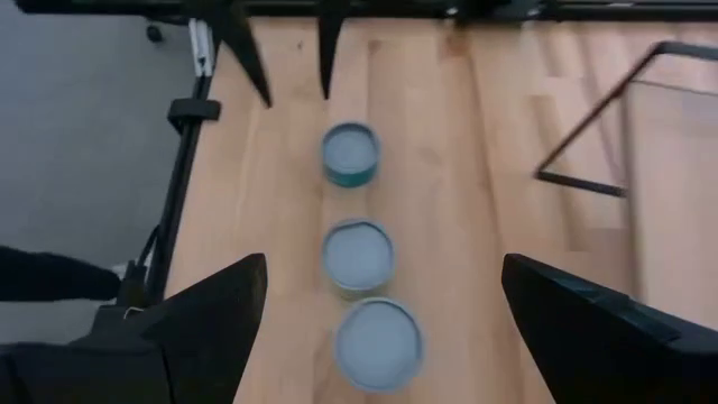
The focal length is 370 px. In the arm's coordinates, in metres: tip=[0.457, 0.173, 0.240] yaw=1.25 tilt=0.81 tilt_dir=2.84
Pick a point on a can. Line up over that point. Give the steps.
Can: at (378, 342)
Spot straight below the gripper: (375, 333)
Gap right in the picture: about 0.002 m
Gap up in the picture: about -0.007 m
Picture right, in the arm's axes = (cos(yaw), sin(yaw)) = (cos(1.25), sin(1.25)) = (0.315, 0.949)
Picture up, in the arm's axes = (-sin(yaw), cos(yaw)) = (-0.949, 0.315)
Move = gap right * picture right + gap up * picture up = 0.002 * (0.315, 0.949) + (-0.007) * (-0.949, 0.315) = (0.007, 0.000) m
Target = tip + move = (0.457, 0.173) + (0.007, 0.000) = (0.464, 0.173) m
Length of the move = sqrt(0.007^2 + 0.000^2) = 0.007 m
Already lined up (within 0.02 m)? 0.007 < 0.02, so yes
